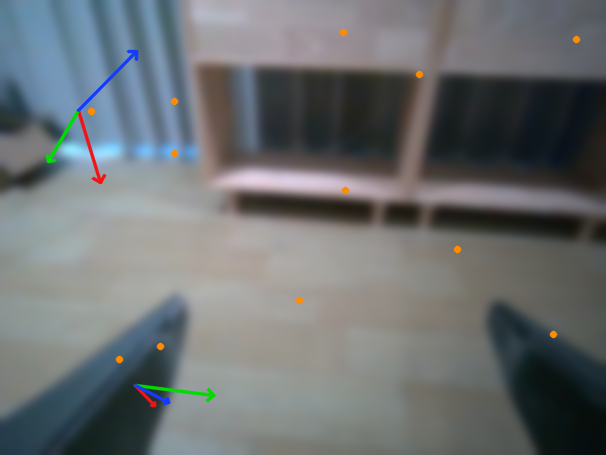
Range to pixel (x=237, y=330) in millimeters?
About 790 millimetres from the camera.
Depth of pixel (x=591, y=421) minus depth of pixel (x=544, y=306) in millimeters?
My estimate is -806 millimetres.
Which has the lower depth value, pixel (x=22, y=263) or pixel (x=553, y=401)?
Should be pixel (x=553, y=401).
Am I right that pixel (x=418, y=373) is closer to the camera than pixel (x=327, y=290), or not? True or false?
True
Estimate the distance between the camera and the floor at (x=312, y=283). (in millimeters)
Close to 927 millimetres.
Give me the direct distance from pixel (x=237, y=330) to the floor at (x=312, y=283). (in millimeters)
Close to 226 millimetres.
